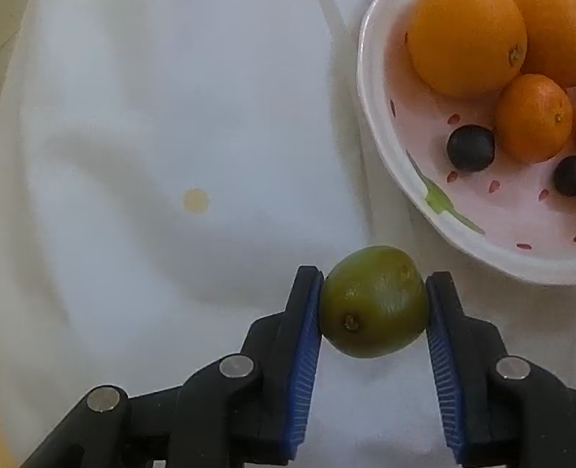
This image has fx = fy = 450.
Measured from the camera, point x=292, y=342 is 9.2 cm away.
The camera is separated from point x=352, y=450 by 16.8 cm.
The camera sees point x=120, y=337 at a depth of 16.7 cm.
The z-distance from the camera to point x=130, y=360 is 16.5 cm.
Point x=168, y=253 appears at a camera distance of 17.6 cm.
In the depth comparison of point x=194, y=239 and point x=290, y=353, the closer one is point x=290, y=353.
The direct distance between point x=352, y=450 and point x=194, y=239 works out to 10.6 cm.
